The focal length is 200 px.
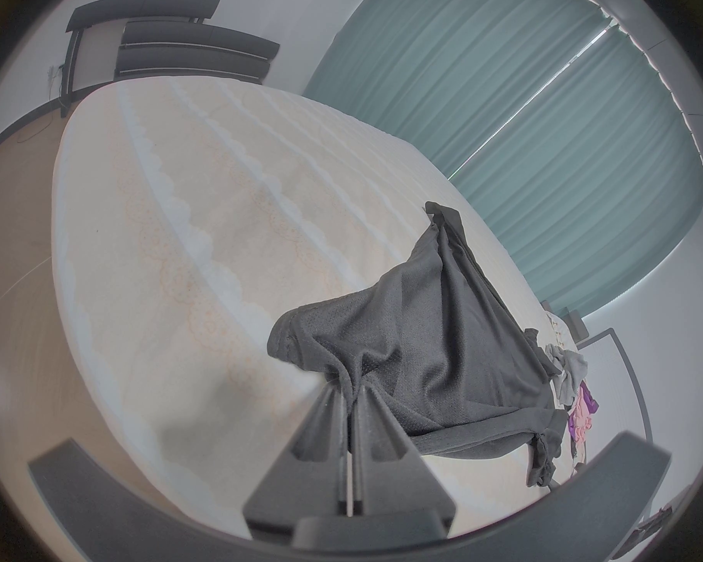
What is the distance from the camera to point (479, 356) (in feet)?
0.622

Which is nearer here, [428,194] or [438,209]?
[438,209]

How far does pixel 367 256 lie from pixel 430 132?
1649 millimetres

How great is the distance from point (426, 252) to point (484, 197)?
4.943 feet

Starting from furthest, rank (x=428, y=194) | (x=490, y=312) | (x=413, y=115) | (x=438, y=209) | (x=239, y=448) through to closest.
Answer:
1. (x=413, y=115)
2. (x=428, y=194)
3. (x=438, y=209)
4. (x=490, y=312)
5. (x=239, y=448)

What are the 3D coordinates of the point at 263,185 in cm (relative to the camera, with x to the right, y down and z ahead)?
(-7.0, -7.6, 14.2)

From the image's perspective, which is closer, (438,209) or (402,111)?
(438,209)

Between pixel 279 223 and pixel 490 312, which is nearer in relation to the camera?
pixel 279 223

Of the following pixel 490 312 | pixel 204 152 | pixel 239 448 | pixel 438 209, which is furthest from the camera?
pixel 438 209

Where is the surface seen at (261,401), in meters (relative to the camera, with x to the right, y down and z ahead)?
(-0.040, 0.054, 0.076)

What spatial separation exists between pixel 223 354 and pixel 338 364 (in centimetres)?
5.3

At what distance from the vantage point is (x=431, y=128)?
1.224 meters

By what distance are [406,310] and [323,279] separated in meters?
0.072

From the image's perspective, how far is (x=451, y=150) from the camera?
4.036 feet

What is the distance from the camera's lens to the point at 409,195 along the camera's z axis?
0.336m

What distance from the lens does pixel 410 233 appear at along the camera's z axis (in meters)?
0.245

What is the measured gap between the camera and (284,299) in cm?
10.9

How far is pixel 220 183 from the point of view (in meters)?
0.119

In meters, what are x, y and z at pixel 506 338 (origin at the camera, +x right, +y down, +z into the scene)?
(0.240, 0.089, 0.254)

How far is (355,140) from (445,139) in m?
1.340

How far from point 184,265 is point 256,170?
10.7cm

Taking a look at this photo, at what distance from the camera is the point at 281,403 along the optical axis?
8.0 cm

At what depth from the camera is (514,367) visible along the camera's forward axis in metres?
0.228
